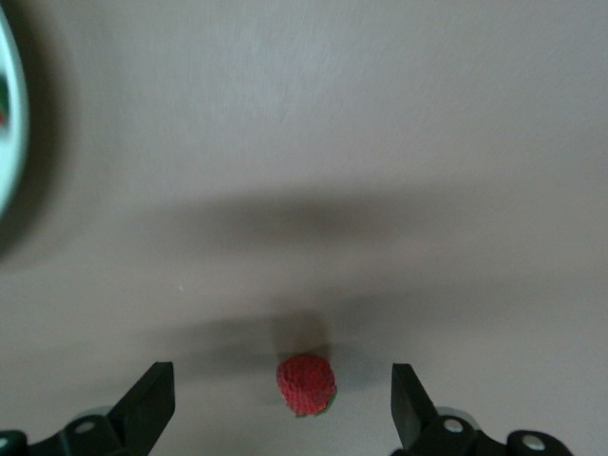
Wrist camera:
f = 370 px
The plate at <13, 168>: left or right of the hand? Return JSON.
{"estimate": "left"}

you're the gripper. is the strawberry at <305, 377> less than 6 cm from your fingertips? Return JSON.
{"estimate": true}

